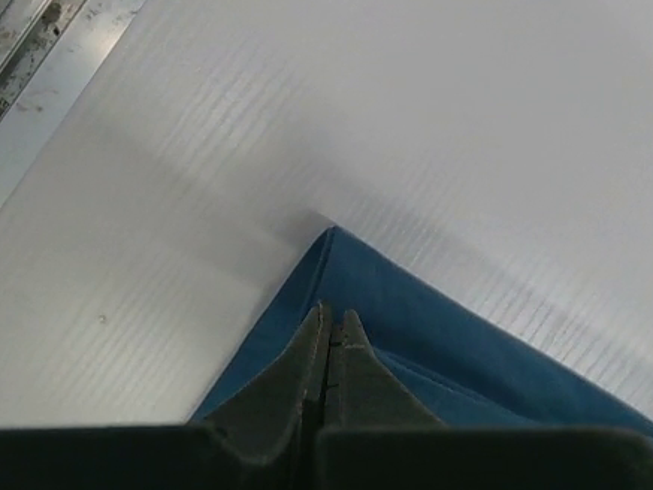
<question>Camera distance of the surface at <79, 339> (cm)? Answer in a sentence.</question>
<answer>The depth of the surface at <79, 339> is 21.0 cm.</answer>
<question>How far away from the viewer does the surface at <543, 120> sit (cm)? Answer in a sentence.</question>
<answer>The camera is separated from the surface at <543, 120> by 21.6 cm.</answer>
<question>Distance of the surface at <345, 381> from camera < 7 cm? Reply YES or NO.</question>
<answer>NO.</answer>
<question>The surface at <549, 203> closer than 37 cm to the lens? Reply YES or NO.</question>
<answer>YES.</answer>
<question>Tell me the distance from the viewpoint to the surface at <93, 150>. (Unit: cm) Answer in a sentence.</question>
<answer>The surface at <93, 150> is at a depth of 20.4 cm.</answer>
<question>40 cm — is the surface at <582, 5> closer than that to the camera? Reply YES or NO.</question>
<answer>YES.</answer>
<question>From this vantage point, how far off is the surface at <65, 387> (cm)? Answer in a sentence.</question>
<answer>The distance between the lens and the surface at <65, 387> is 21.2 cm.</answer>
